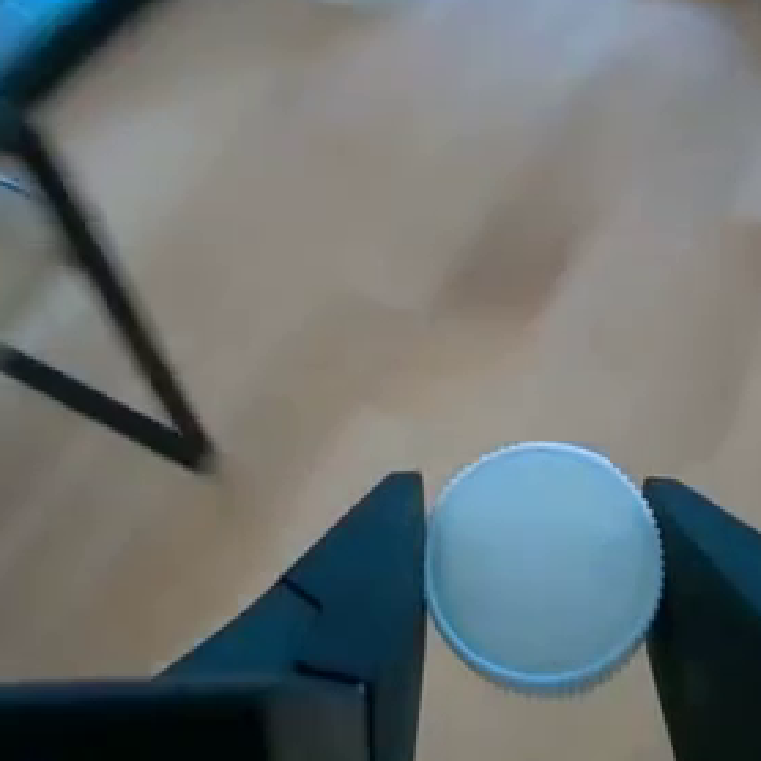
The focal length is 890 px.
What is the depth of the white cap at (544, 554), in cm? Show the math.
Actual size ≈ 2.7 cm
Edge pixels: (544, 444), (544, 691)
Size in pixels = 691 - 444 = 247 px
Depth = focal length × actual size / size in pixels = 890 × 2.7 / 247 = 9.7 cm
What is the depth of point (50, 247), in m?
0.231
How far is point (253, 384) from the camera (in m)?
0.380
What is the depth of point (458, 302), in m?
0.403
